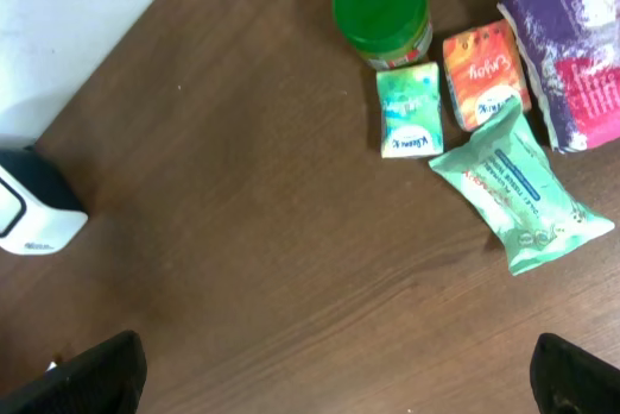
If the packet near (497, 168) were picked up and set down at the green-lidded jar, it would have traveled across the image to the left.
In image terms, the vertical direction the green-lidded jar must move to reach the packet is down.
